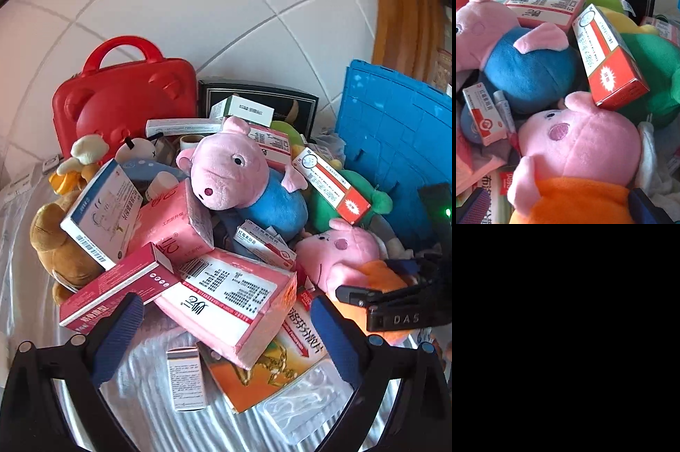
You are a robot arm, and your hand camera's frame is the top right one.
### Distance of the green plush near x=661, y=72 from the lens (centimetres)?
13.2cm

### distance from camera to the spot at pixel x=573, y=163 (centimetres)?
10.2cm

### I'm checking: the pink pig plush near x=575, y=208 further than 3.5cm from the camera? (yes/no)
Yes

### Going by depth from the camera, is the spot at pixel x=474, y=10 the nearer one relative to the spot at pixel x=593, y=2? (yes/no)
Yes

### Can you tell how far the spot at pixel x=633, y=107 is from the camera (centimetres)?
13.6cm

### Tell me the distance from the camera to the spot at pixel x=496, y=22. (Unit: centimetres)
14.6cm

